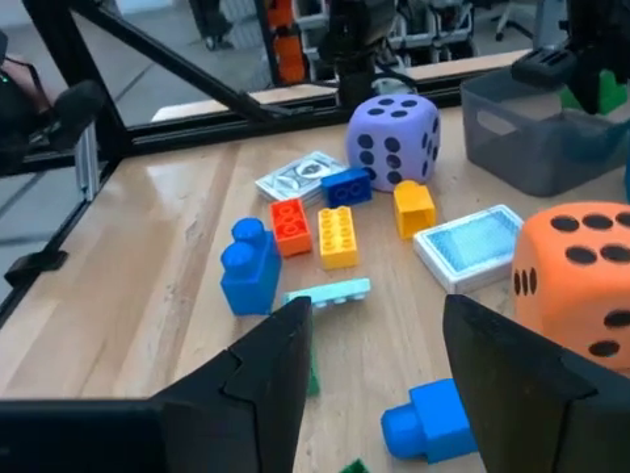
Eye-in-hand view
What's the planar correction from the current tool axis to the purple spotted die at (x=393, y=135)?
(A) left: 4 cm; up: 0 cm
(B) right: 4 cm; up: 0 cm
Answer: B
How deep is the purple spotted die at (x=393, y=135) relative to the fingertips, in the gripper's pointing direction?
(A) 7 cm
(B) 15 cm
(C) 70 cm
(D) 32 cm
Answer: D
How far is it, along the gripper's heading, from the fingertips to the big orange spotted die at (x=603, y=277)?
(A) 11 cm
(B) 7 cm
(C) 30 cm
(D) 18 cm
Answer: A
Must the end effector translate rightward to align with the big orange spotted die at (x=603, y=277)?
(A) No
(B) Yes
Answer: B
How far is the blue brick at (x=250, y=258) displaced sideways from the gripper fingers?
(A) left: 8 cm
(B) right: 8 cm
Answer: A
